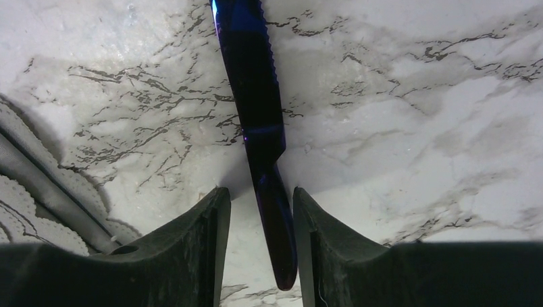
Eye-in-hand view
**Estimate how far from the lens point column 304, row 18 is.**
Estimated at 11.2 centimetres.

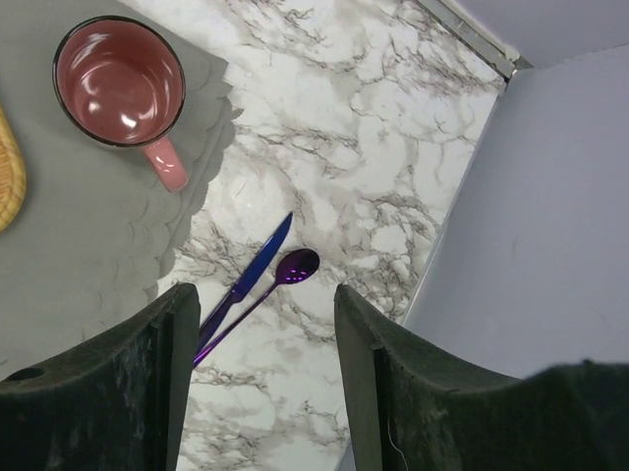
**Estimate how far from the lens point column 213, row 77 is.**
Estimated at 41.9 centimetres.

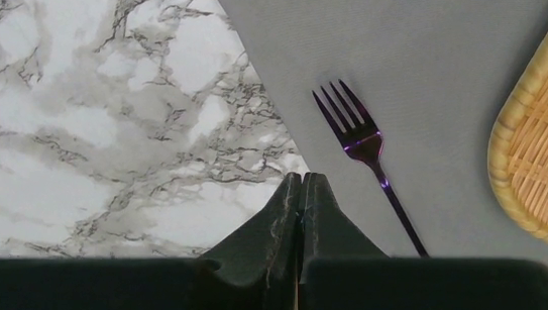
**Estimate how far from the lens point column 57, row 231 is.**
Estimated at 37.0 centimetres.

